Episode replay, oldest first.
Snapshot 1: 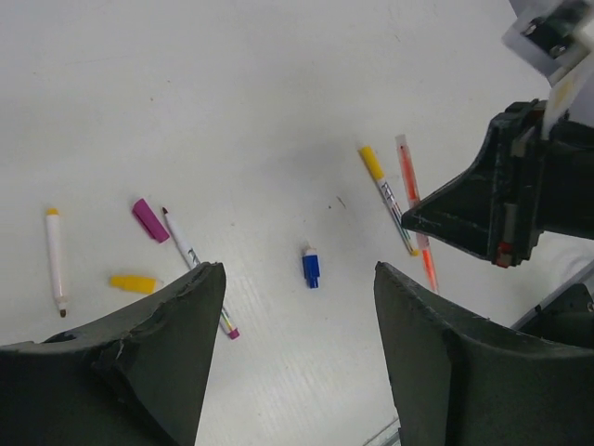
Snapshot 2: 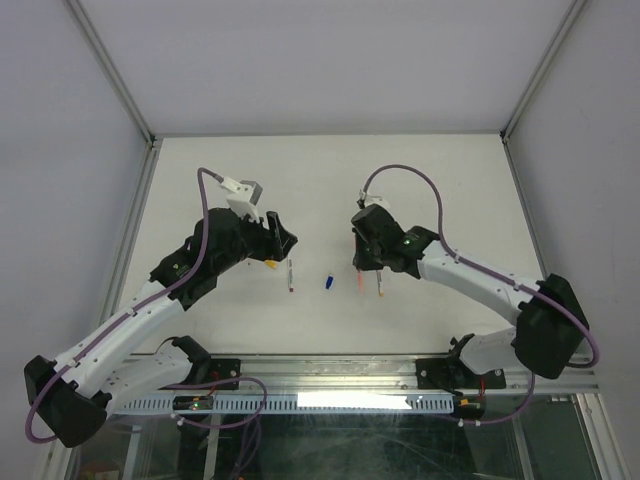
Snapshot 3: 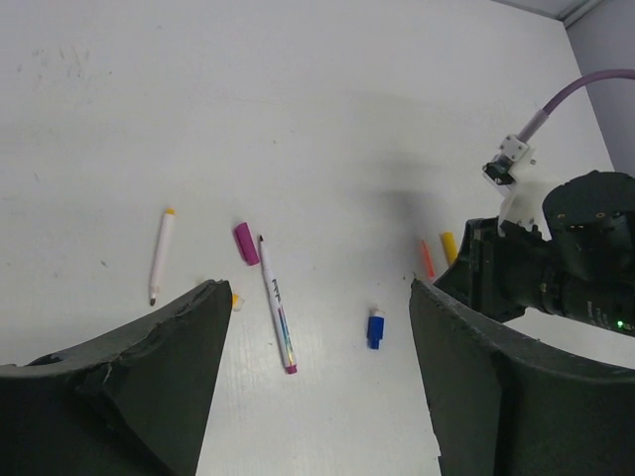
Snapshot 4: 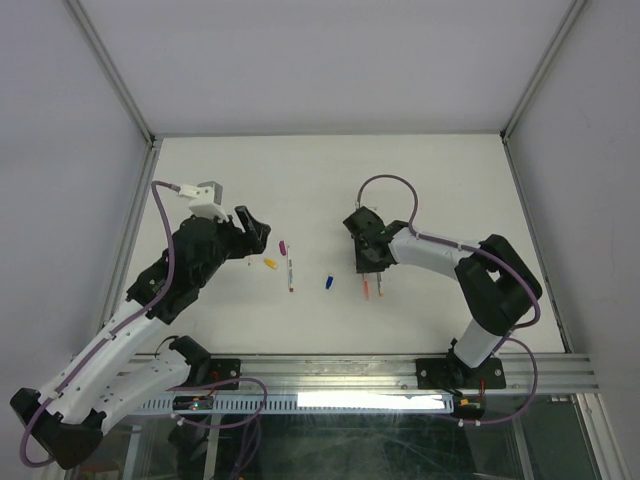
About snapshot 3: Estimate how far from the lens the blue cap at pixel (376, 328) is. It's about 0.402 m away.
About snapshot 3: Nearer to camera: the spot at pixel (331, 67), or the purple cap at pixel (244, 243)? Pretty sure it's the purple cap at pixel (244, 243).
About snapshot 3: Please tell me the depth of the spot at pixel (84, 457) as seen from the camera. Estimated at 0.064 m.
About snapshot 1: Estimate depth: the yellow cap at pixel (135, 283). 0.304 m.
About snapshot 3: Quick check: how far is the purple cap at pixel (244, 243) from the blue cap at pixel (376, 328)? It's about 0.161 m.
